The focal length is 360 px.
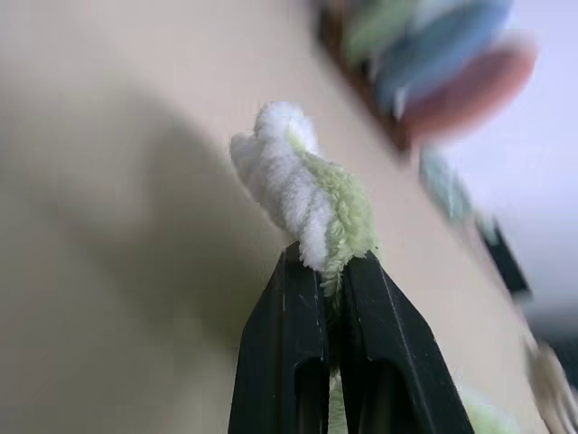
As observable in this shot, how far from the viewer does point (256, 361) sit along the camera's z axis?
0.06 m

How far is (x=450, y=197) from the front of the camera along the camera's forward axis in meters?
0.59

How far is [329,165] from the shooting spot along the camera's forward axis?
0.284 ft

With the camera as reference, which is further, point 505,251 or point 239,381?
point 505,251

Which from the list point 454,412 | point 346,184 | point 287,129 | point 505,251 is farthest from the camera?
point 505,251

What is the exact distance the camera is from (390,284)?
68 millimetres

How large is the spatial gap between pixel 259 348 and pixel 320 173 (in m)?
0.04

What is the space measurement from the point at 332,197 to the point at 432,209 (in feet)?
1.63

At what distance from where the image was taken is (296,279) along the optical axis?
68mm

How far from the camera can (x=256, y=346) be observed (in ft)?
0.20

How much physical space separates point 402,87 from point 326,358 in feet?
1.45

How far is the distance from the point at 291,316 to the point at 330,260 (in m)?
0.01

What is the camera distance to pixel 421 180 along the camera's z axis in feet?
1.85

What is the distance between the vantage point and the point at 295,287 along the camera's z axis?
0.07m

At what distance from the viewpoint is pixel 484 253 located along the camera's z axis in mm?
768

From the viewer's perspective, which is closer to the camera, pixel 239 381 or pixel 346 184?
pixel 239 381

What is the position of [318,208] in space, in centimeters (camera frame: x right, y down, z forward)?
(0.6, -0.2, 7.7)

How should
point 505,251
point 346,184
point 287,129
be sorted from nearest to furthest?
point 346,184 < point 287,129 < point 505,251

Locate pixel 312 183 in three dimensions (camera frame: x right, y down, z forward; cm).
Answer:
(0.5, -0.8, 8.3)

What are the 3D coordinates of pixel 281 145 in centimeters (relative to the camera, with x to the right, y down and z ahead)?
(-0.2, -2.0, 9.8)

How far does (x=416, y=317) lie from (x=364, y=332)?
0.038ft

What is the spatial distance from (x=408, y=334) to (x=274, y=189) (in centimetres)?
4.4
